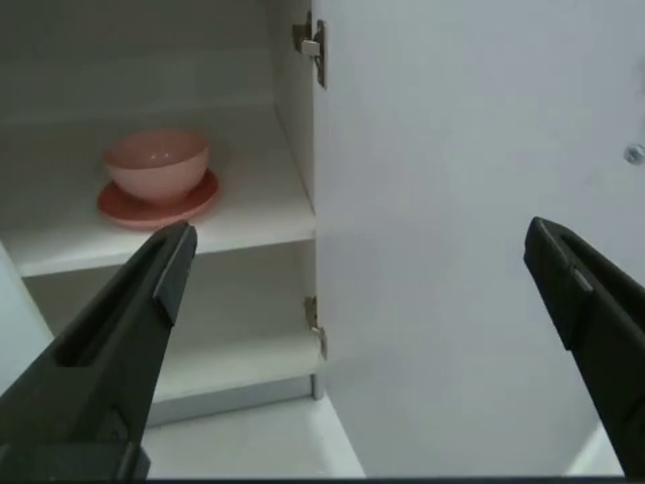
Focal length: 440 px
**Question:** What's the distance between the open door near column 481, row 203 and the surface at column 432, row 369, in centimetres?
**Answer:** 16.1

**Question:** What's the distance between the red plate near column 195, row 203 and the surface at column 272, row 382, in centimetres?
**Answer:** 36.4

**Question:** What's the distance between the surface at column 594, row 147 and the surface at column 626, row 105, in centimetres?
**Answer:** 1.9

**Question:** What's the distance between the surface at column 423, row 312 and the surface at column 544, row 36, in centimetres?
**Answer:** 21.3

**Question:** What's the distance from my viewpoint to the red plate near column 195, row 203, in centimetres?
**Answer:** 58.3

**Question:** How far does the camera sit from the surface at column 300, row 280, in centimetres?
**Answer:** 84.2

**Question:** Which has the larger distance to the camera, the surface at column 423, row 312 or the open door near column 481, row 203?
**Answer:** surface at column 423, row 312

